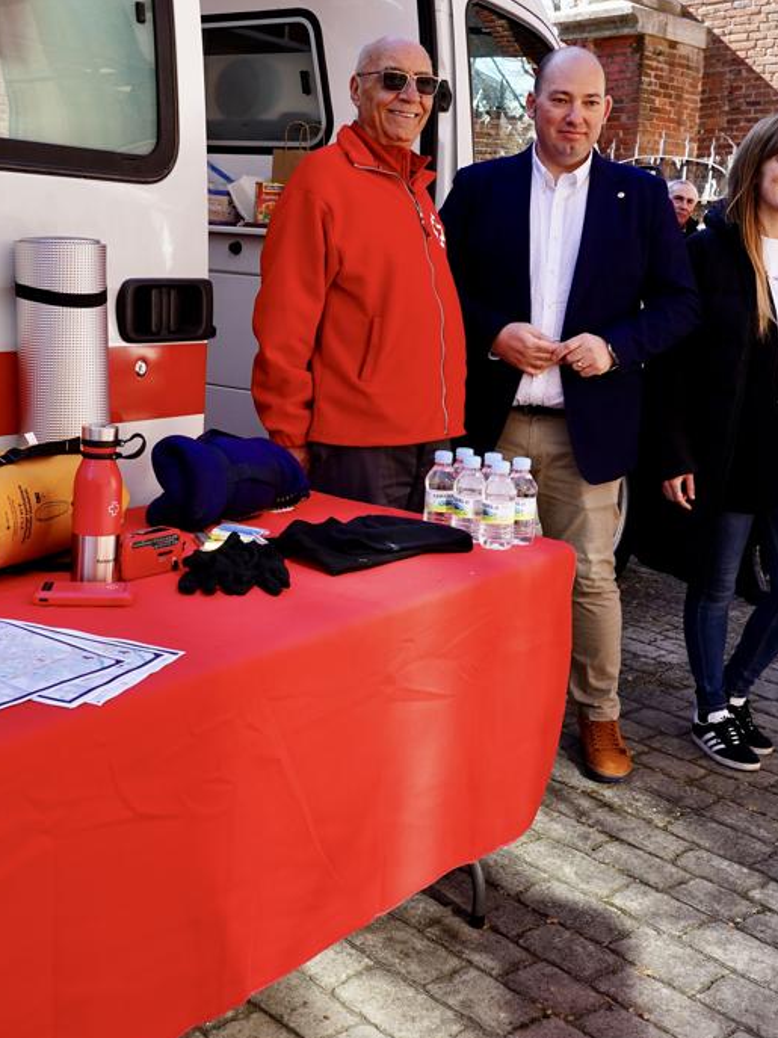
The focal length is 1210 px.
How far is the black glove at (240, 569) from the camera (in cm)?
232.8
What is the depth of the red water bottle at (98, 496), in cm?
225.0
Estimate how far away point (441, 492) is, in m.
3.043
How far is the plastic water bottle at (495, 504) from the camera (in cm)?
285.0
